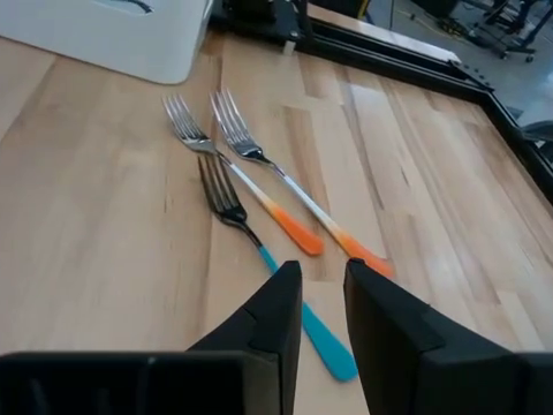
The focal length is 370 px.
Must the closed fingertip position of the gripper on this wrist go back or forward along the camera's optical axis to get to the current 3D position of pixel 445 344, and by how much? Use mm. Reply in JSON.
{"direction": "back", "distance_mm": 49}

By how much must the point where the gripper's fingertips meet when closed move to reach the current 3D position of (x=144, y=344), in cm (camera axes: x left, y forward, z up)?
(8.2, 8.4, -5.0)

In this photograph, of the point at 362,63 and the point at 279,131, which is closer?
the point at 279,131

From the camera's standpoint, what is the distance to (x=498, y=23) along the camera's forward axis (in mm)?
3820

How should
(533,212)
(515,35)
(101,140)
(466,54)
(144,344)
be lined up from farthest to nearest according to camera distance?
(515,35) > (466,54) > (533,212) > (101,140) > (144,344)

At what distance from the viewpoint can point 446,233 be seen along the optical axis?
1.069 ft

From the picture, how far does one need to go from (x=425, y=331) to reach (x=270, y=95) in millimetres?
351

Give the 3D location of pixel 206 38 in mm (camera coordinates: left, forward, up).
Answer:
(78, 423, 189)

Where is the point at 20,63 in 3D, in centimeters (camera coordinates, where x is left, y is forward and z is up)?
(20.3, 30.2, 11.4)

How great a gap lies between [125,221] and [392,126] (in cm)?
31.2

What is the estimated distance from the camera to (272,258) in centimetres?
24.6

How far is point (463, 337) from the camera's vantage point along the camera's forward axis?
6.2 centimetres

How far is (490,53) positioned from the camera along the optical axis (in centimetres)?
352.5

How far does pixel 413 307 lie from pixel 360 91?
1.384 ft

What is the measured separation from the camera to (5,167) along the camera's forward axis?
236 millimetres

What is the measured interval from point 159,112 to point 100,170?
0.268ft

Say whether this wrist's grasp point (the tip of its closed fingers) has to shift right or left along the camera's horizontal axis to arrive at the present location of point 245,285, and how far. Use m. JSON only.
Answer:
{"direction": "left", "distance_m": 0.034}

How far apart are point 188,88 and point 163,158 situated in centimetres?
10.1

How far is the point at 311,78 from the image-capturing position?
43.8 cm

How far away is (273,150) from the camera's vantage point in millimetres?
328

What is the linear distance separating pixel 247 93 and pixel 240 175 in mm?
122

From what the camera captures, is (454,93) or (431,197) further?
(454,93)

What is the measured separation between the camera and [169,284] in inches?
8.57

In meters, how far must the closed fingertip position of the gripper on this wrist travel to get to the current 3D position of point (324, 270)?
0.15

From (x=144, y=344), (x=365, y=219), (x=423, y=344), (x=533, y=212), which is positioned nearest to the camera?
(x=423, y=344)

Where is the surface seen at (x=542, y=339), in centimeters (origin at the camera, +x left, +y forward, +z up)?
(-20.4, 27.6, -10.1)

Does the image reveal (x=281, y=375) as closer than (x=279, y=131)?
Yes
